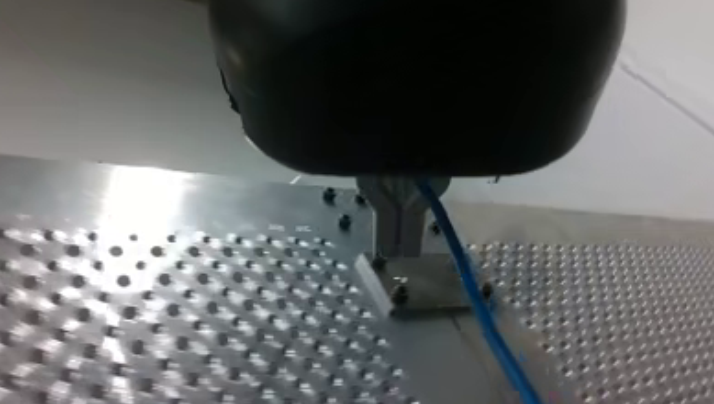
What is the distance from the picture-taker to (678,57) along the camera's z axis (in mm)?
1637

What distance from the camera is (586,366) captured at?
1.275 ft

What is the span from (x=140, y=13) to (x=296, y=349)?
215.9cm

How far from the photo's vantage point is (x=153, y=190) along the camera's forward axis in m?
0.333

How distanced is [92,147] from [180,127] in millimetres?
299

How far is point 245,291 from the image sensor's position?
11.87 inches

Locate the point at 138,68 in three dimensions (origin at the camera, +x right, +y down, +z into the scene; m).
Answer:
(-0.705, -0.429, 1.819)

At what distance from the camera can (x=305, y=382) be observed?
272mm

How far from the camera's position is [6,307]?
23.4cm

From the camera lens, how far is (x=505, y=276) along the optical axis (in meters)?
0.436

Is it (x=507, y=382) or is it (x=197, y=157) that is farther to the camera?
(x=197, y=157)

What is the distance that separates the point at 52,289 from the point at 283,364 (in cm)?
11.1

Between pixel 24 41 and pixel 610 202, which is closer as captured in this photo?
pixel 610 202

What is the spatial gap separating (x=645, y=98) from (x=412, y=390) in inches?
55.79

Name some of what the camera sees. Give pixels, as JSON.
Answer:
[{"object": "blue cable", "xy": [474, 302]}]

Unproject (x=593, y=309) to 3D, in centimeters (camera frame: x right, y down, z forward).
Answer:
(19.4, 8.8, 45.6)

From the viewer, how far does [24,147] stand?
1.306 meters

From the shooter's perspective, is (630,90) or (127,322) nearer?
(127,322)
